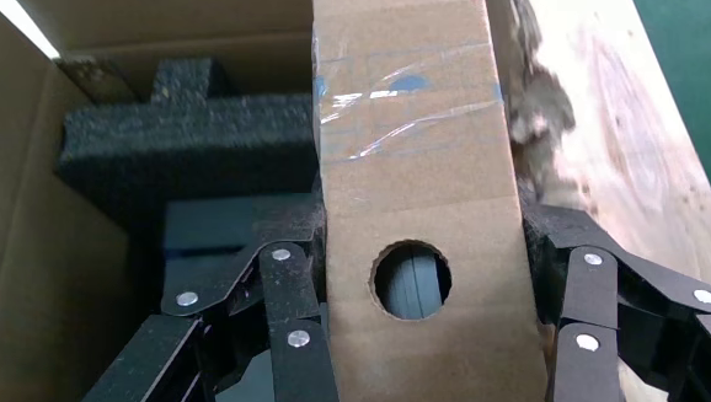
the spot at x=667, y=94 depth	38.6 in
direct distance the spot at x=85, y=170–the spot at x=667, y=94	39.5 in
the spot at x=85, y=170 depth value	14.6 in
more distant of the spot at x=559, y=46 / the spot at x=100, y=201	the spot at x=559, y=46
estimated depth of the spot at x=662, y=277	4.2 in
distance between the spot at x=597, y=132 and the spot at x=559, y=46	7.6 in
